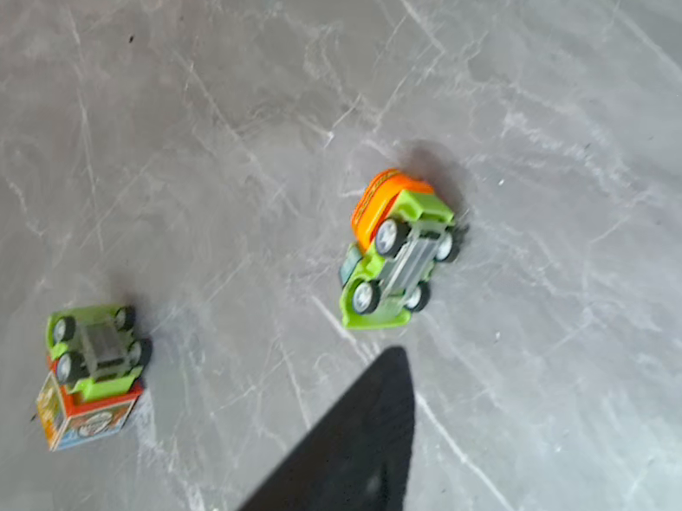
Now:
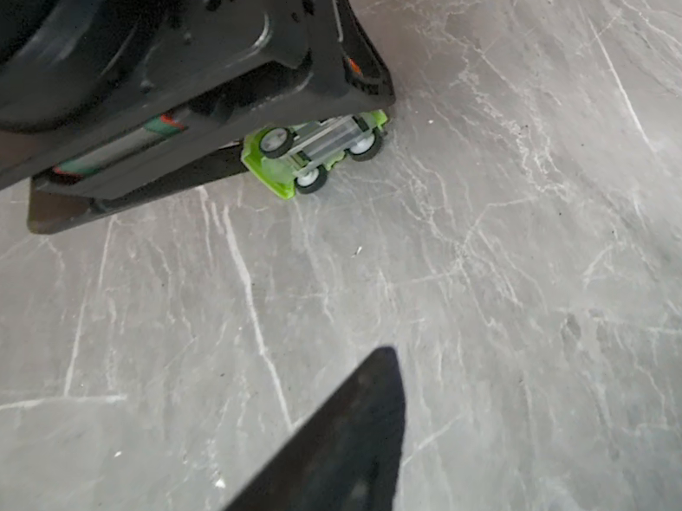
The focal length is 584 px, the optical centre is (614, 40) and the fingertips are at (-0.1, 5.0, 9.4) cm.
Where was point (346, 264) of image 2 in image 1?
[493, 354]
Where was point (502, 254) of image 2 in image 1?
[622, 286]
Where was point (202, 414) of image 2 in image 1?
out of view
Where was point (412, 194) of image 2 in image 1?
[518, 262]
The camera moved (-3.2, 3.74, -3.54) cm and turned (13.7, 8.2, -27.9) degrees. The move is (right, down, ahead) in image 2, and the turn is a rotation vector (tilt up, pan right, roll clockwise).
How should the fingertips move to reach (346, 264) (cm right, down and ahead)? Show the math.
Same point in image 1: (493, 354)
Lens distortion: small
Without the rotation = (493, 354) rotated by (-13.7, -8.2, 27.9) degrees = (170, 442)
Shift in y = 442 - 264 = 178 px
Pixels from centre = 442 - 40 = 402 px
Depth = (focal length · move down - pixels from centre · move ahead) / shift = (584 · 3.74 - 402 · (-3.54)) / 178 = (2184.16 - (-1423.08)) / 178 = 3607.24 / 178 = 20.3 cm
Right of the camera ≈ -9.2 cm
Down from the camera ≈ 7.3 cm
From the fingertips = (right, down, depth) - fingertips = (-9.2, 7.3, 20.3) - (-0.1, 5.0, 9.4) = (-9.1, 2.3, 10.9) cm
Would the fingertips close on that exact spot? no
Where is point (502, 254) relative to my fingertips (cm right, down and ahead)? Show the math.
Same point in image 1: (622, 286)
Lens distortion: small
Without the rotation = (622, 286) rotated by (-13.7, -8.2, 27.9) degrees = (362, 423)
Shift in y = 423 - 254 = 169 px
Pixels from centre = 423 - 40 = 383 px
Depth = (focal length · move down - pixels from centre · move ahead) / shift = (584 · 3.74 - 383 · (-3.54)) / 169 = (2184.16 - (-1355.82)) / 169 = 3539.98 / 169 = 20.9 cm
Right of the camera ≈ -4.0 cm
Down from the camera ≈ 7.2 cm
From the fingertips = (right, down, depth) - fingertips = (-4.0, 7.2, 20.9) - (-0.1, 5.0, 9.4) = (-3.9, 2.2, 11.5) cm
Would the fingertips close on that exact spot? no
